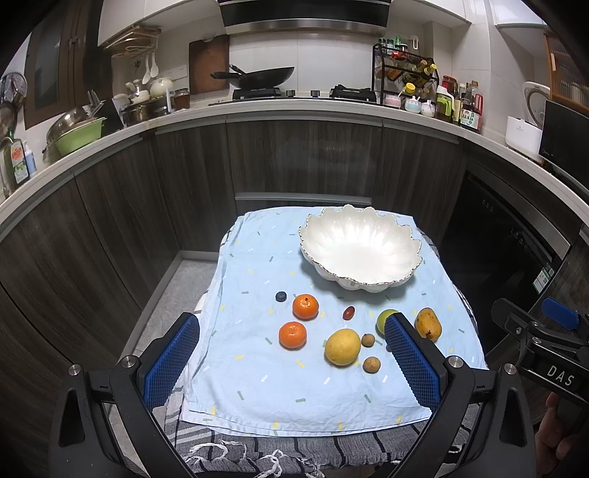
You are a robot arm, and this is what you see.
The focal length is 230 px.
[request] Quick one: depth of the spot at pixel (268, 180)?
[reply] 87.8 cm
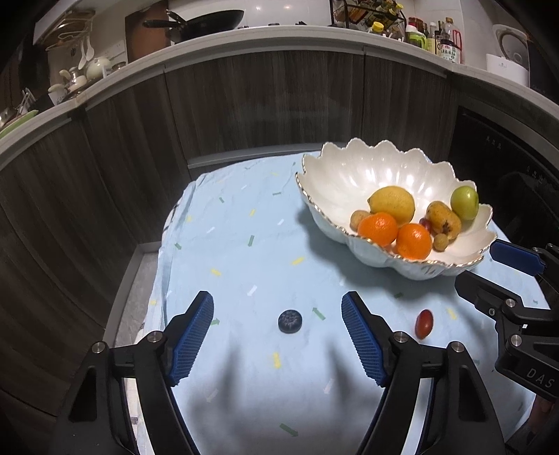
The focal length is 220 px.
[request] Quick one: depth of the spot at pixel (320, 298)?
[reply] 20.1 cm
